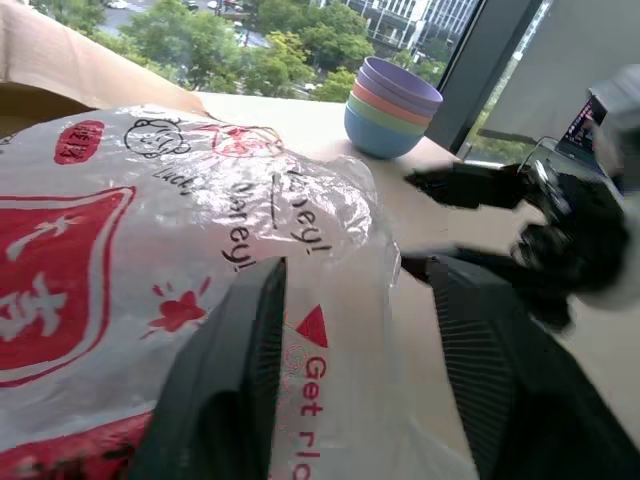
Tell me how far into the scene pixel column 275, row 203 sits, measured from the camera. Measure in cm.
14.1 cm.
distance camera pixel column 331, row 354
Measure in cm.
12.7 cm.
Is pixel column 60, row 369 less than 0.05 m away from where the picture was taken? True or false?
False.
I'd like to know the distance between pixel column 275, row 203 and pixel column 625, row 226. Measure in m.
0.189 m.
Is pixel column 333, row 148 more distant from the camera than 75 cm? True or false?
False.
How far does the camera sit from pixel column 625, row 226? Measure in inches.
8.1 in.
